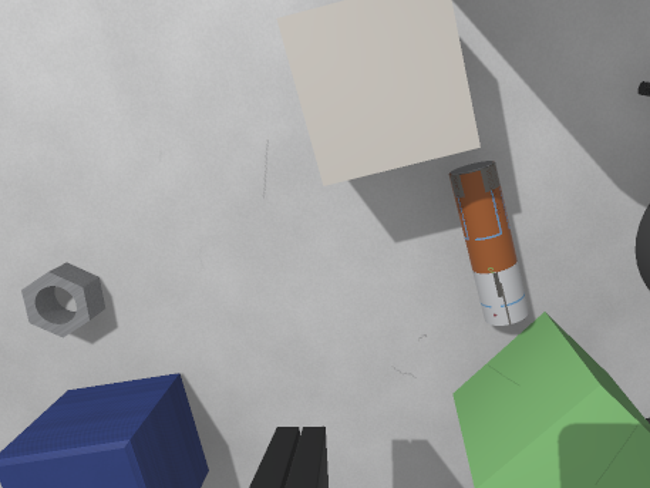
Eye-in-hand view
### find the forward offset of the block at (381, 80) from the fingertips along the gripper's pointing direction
Approximately 2 centimeters

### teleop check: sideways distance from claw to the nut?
Left: 9 centimeters

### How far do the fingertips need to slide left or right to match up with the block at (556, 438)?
Right: 6 centimeters

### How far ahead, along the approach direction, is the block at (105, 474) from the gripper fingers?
Approximately 2 centimeters

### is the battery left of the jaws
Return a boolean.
False

